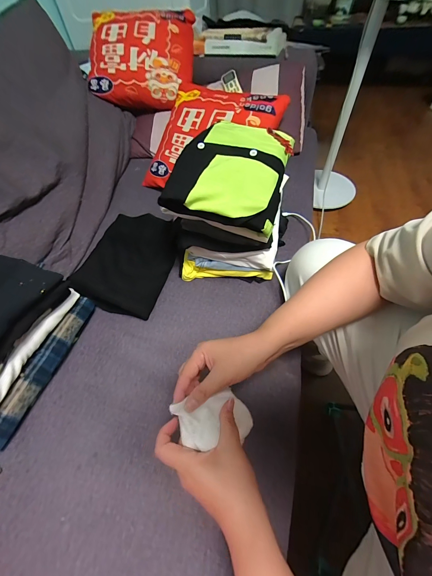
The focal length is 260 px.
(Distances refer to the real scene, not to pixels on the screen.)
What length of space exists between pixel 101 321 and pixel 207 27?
1072 millimetres

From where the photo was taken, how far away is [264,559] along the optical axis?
0.247 m

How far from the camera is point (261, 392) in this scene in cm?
48.9

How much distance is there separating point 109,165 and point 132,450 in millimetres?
785

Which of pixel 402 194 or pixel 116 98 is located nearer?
pixel 116 98

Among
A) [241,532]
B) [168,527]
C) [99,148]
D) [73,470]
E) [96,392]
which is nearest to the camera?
[241,532]

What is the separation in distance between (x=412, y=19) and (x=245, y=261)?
230.3 cm

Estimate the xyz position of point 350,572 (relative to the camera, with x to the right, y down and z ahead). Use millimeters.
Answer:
(170, 360, 329)

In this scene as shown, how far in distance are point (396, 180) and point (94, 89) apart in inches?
59.32

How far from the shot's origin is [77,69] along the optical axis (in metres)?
0.814

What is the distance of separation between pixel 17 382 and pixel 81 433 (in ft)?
0.469

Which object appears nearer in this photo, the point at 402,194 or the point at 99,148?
the point at 99,148

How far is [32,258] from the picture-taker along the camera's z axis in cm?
60.3

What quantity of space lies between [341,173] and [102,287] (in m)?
1.473

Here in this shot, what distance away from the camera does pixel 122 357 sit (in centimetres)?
55.3

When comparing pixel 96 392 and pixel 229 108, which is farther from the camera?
pixel 229 108

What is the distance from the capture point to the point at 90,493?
415 mm

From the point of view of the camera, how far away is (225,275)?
0.636 meters

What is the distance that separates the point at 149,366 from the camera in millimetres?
546

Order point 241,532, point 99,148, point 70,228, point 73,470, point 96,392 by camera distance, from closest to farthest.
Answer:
point 241,532, point 73,470, point 96,392, point 70,228, point 99,148

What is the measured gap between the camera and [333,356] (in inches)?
18.81

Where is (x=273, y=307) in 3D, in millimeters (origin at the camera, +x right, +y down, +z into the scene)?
(130, 43, 585)

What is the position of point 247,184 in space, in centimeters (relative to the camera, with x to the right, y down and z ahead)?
(5.8, -18.9, 47.6)
